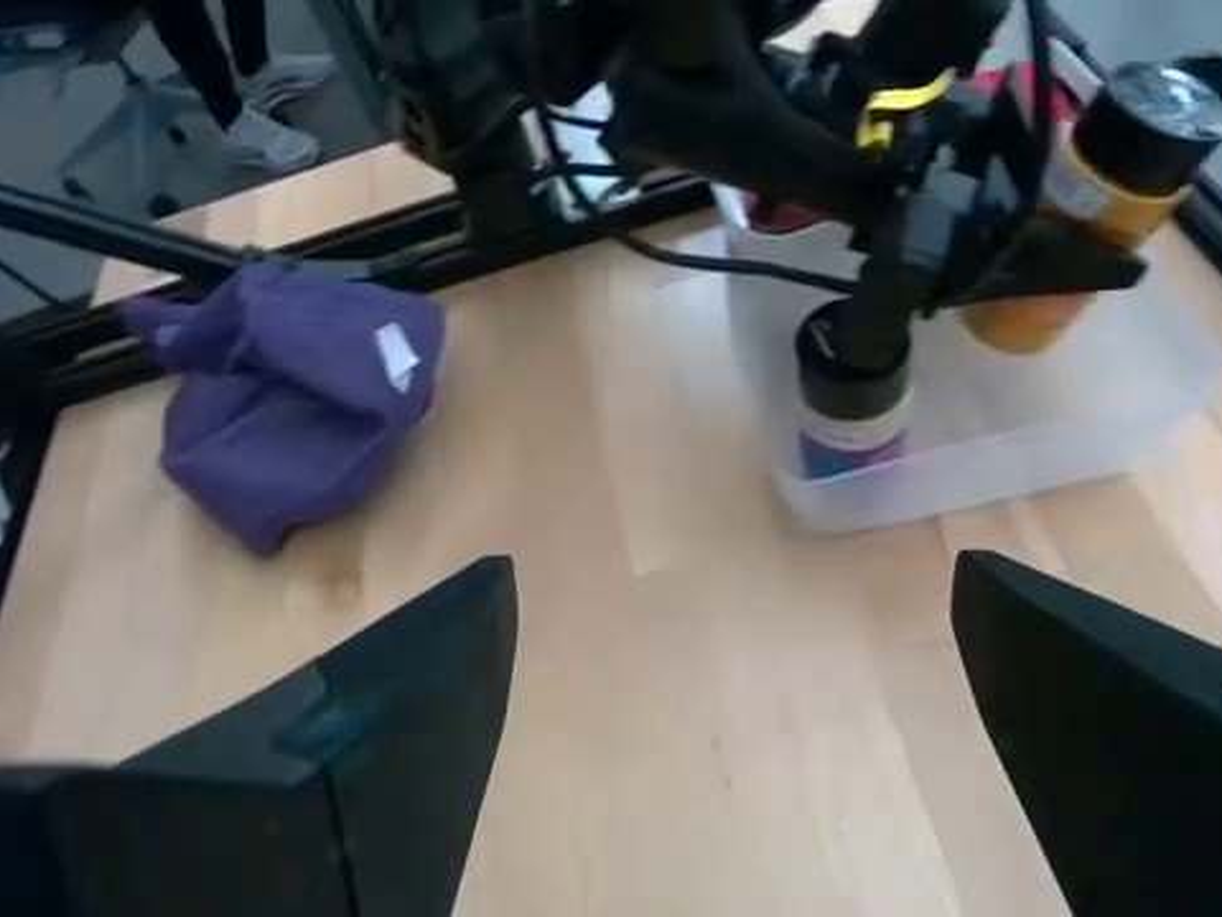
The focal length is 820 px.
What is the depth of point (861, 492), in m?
0.362
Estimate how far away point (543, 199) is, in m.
0.550
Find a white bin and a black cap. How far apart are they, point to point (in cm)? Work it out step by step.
White bin: at (996, 408), depth ≈ 42.2 cm
Black cap: at (1149, 131), depth ≈ 25.8 cm
Offset in the image plane ≈ 8.2 cm
Depth offset = 42.2 − 25.8 = 16.4 cm
Straight-line distance = √(offset in the image plane² + depth offset²) = √(8.2² + 16.4²) = 18.3 cm
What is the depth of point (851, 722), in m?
0.352
